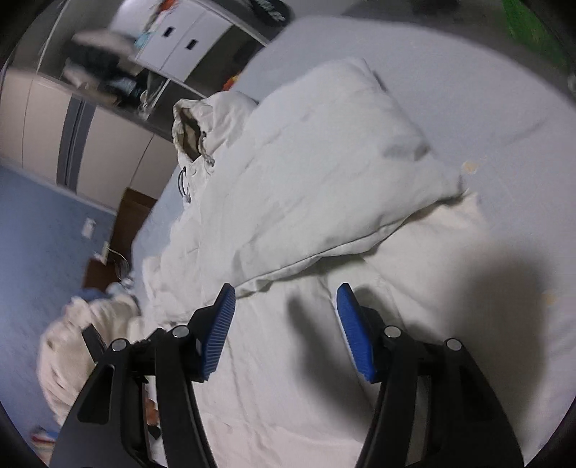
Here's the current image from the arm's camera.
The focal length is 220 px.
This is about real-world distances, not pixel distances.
### Distance of the spot at 266,415 relative to the spot at 339,164? Tell me briefly.
They're about 0.237 meters apart.

### Depth of the spot at 176,207 from the viewer? Tell me briefly.
About 0.675 meters from the camera.

### Range to the spot at 339,164? Tell me briefly.
Looks like 0.133 meters.

### please estimate depth for the spot at 244,50
Tell me briefly.
That's 1.188 meters.

### How far into the scene is the spot at 173,159, counting from the camera? Tell me briefly.
Roughly 1.363 meters from the viewpoint.

### Work out how far the spot at 129,104 is from the spot at 173,159. Tell me briefly.
It comes to 0.569 meters.

### What distance separates the spot at 202,108 from the camera? Tell me briefly.
Looks like 0.359 meters.

